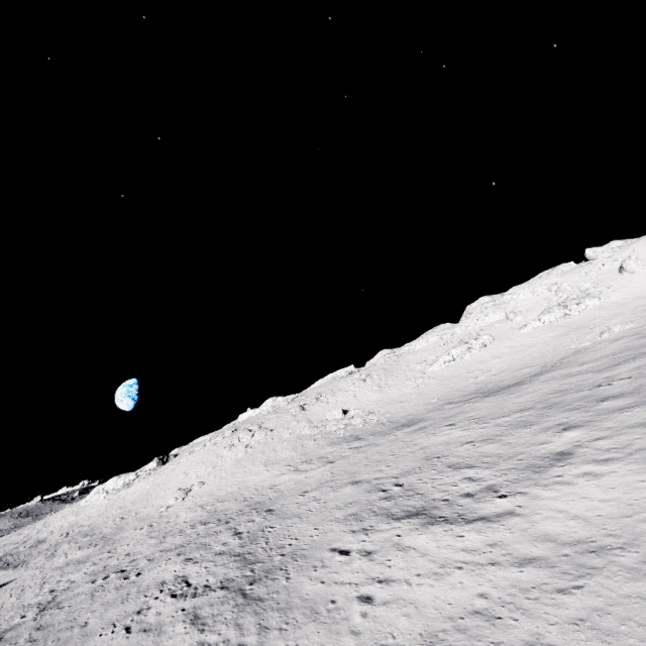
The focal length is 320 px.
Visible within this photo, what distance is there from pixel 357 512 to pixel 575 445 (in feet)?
39.0

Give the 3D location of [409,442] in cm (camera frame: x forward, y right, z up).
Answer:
(2725, 728, -1009)

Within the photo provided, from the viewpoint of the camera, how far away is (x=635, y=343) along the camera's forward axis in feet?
101

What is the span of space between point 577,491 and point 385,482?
1061 centimetres

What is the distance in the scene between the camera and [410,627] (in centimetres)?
999

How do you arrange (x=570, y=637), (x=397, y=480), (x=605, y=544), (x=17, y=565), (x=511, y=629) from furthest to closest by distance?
(x=17, y=565)
(x=397, y=480)
(x=605, y=544)
(x=511, y=629)
(x=570, y=637)

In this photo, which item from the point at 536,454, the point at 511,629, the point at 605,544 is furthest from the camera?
the point at 536,454

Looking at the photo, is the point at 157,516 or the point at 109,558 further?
the point at 157,516

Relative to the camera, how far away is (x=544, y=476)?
1505 cm

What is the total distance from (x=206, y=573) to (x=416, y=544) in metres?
11.4

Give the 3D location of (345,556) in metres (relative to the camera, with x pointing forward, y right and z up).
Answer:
(14.73, 1.04, -10.65)

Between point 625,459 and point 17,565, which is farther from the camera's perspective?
point 17,565

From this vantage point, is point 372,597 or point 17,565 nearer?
point 372,597

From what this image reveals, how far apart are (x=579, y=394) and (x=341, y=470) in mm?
18298

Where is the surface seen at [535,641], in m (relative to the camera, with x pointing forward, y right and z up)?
(8.18, 5.38, -8.06)

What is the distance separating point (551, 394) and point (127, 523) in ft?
145

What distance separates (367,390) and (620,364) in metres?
33.2

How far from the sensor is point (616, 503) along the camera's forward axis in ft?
38.7

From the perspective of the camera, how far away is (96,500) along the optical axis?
2023 inches

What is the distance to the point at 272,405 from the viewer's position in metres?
68.6

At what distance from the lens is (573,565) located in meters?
10.0

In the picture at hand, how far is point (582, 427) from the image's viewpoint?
58.3 feet

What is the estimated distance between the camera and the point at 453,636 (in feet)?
30.1
